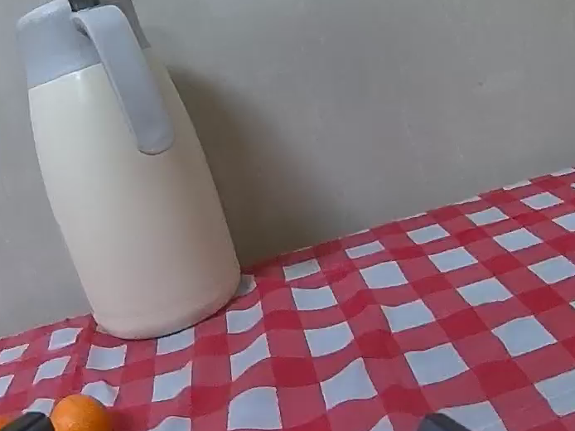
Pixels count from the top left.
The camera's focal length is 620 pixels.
If the camera were level and pointing due north, would the grey lid at 52,46 be toward the west or east?
west
Gust hitting the white thermos jug at 126,174 on its outward-facing side: would it move right or left in the photo?
right
A horizontal line sweeps up the photo from the bottom edge. Which of the white thermos jug at 126,174 or the grey lid at 52,46 does it touch first?
the white thermos jug
